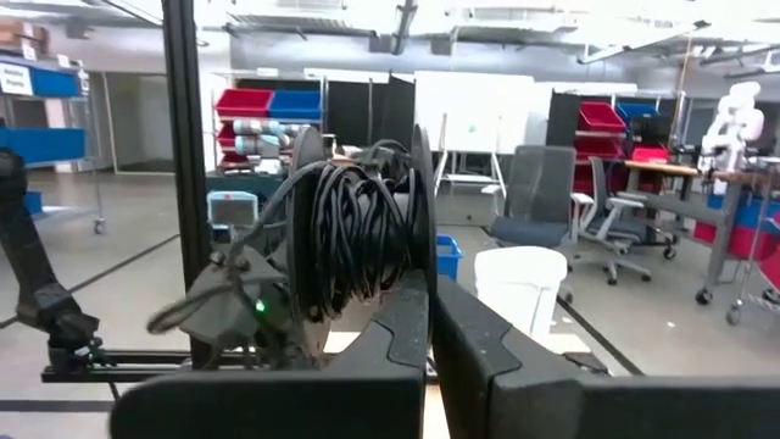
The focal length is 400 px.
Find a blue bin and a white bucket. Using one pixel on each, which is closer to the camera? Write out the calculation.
Blue bin: at (294, 104), depth ≈ 369.5 cm
White bucket: at (521, 273), depth ≈ 179.7 cm
Depths: 179.7 < 369.5
Closer: white bucket
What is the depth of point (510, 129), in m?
4.823
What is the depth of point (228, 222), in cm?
235.9
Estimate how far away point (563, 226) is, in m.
2.758
